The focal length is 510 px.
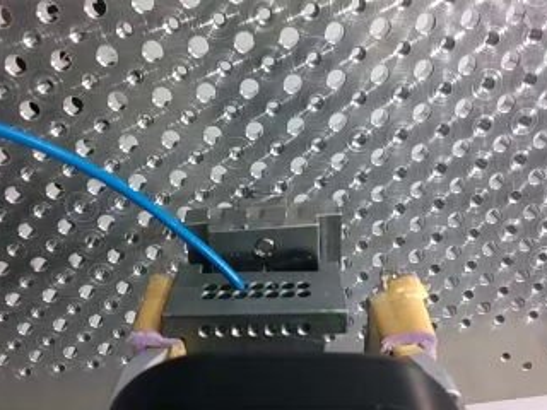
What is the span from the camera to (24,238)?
265mm

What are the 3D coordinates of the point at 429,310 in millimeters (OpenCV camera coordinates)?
(92, 62, 300)

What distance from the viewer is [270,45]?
0.757 feet

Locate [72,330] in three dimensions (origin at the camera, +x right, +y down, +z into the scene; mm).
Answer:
(-114, 71, 292)

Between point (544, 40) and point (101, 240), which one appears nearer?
point (544, 40)

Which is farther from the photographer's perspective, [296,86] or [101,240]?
[101,240]

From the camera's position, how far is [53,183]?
0.255m

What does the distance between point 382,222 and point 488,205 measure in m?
0.057

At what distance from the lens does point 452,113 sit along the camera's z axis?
0.819ft

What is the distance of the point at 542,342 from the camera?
1.038 ft

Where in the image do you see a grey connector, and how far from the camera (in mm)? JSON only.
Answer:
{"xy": [257, 299], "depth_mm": 124}

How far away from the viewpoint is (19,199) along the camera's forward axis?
256 mm

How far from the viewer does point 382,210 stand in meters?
0.270

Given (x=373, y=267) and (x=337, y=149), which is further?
(x=373, y=267)

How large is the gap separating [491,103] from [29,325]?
0.273 meters

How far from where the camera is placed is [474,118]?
0.251 metres

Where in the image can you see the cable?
[81, 163]

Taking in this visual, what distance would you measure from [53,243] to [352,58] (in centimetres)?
17.6

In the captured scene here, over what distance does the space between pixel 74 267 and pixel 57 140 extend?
0.230 ft
